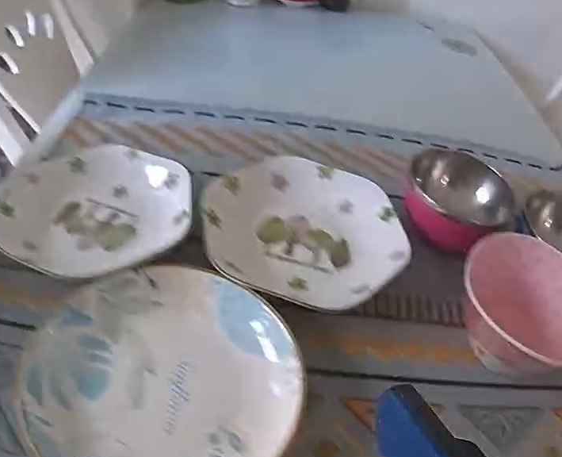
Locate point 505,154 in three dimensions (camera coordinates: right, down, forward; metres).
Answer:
(0.328, -0.106, 0.647)

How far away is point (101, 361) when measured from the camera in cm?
33.6

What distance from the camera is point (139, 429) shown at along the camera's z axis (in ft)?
0.993

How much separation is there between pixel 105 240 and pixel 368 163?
0.321 metres

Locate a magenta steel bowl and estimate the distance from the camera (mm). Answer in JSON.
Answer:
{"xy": [460, 197], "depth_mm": 494}

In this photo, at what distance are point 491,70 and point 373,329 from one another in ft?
2.410

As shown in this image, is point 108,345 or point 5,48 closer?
point 108,345

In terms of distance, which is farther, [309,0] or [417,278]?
[309,0]

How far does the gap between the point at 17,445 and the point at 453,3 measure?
1208 mm

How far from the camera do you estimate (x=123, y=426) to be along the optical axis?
0.301 meters

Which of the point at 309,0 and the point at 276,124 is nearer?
the point at 276,124

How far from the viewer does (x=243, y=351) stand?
358 millimetres

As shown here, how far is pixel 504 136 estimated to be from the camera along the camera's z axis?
2.271ft

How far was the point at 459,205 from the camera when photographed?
0.493 meters

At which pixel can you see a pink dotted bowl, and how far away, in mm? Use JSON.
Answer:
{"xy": [531, 312], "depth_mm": 418}

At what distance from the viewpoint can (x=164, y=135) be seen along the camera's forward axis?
0.576 meters

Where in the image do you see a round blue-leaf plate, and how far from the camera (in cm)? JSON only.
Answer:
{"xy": [162, 391], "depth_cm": 32.7}

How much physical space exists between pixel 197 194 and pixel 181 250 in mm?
81

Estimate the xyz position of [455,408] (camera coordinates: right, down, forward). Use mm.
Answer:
(145, 139, 354)

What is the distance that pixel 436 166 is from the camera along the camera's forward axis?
1.626ft
